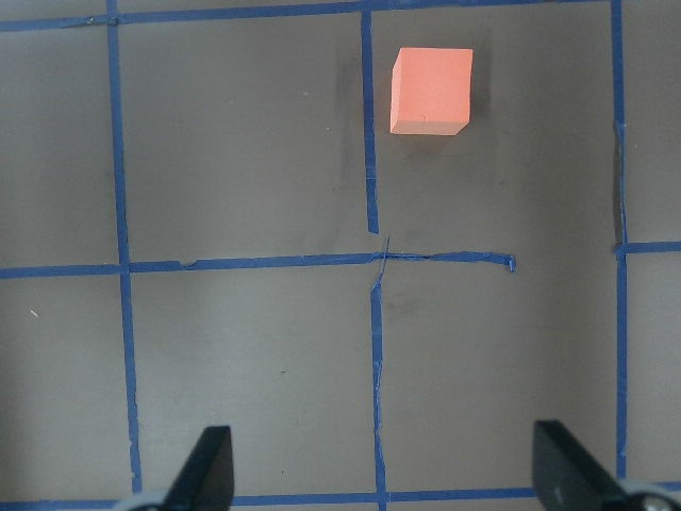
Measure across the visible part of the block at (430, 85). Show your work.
True size ≈ 7.0 cm
Opposite edges: (429, 133), (432, 48)
Size in the image = sqrt((432 - 429)^2 + (133 - 48)^2) = 85 px
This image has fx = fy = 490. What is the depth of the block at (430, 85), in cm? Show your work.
Distance = focal length * true size / size in the image = 490 * 7.0 / 85 = 40.4 cm
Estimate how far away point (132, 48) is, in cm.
46.7
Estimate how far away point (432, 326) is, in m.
0.478
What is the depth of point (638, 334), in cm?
47.5
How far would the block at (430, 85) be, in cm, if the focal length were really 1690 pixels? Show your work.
Distance = focal length * true size / size in the image = 1690 * 7.0 / 85 = 139.2 cm
